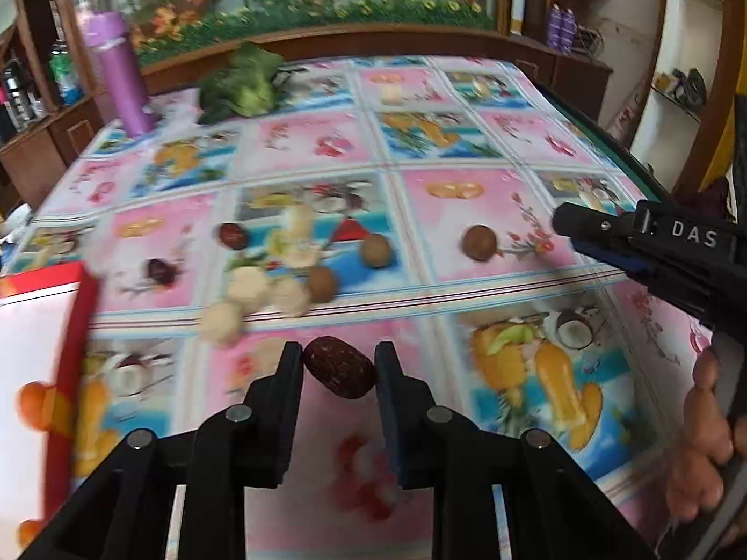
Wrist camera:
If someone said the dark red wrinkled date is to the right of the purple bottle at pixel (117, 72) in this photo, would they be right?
yes
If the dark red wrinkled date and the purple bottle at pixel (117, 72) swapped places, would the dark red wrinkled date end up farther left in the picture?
yes
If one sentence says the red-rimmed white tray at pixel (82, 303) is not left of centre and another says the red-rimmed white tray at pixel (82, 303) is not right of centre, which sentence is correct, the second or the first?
the second
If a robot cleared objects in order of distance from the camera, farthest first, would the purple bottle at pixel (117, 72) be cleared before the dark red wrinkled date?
yes
